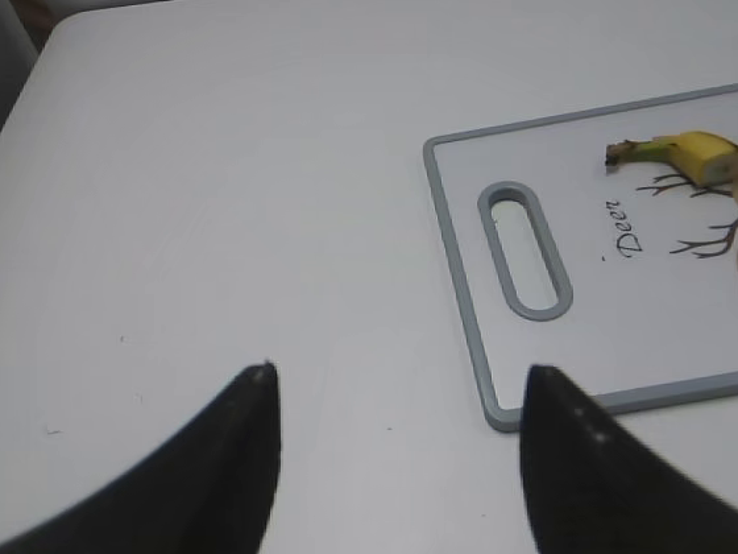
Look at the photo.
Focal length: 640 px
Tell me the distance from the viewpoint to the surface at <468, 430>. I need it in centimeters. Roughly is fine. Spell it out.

Thirty-five centimetres

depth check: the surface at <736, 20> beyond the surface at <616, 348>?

Yes

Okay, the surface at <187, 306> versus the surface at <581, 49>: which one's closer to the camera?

The surface at <187, 306>

